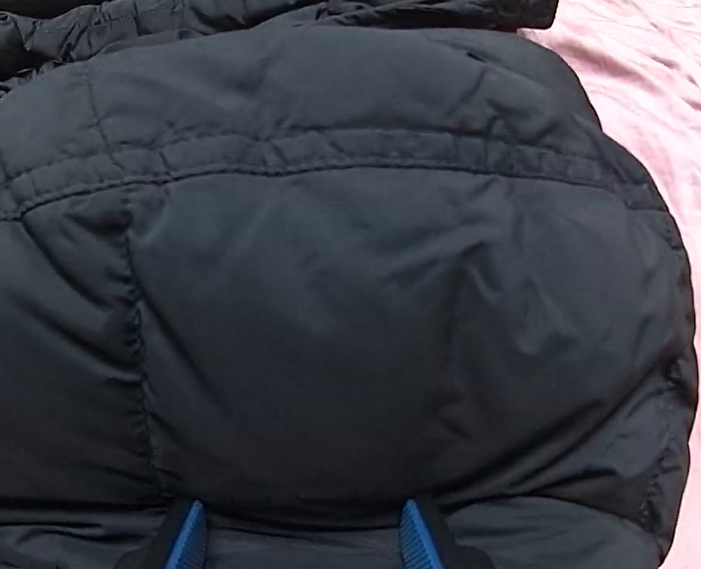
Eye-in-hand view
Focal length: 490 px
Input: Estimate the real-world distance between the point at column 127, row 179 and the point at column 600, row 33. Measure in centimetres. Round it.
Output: Looks like 37 cm.
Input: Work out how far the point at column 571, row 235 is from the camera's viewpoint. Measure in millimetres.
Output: Depth: 100 mm.
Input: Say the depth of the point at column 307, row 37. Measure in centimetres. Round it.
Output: Maybe 11 cm.
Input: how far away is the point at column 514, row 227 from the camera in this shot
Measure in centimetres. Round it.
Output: The point at column 514, row 227 sits about 10 cm away.
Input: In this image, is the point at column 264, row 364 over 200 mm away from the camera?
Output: No.
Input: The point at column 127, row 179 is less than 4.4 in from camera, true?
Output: Yes.
